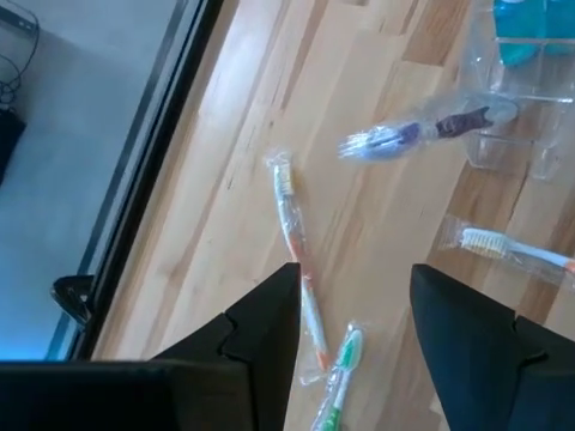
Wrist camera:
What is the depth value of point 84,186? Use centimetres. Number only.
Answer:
212.6
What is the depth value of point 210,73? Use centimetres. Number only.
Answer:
44.5
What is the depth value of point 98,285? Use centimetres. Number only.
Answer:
47.2
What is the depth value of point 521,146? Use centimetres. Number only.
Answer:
26.5
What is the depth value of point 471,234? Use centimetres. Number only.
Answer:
26.8
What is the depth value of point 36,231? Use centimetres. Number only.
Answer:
228.7
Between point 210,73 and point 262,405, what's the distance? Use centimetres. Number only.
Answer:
43.2
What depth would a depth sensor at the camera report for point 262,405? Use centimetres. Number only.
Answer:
6.8
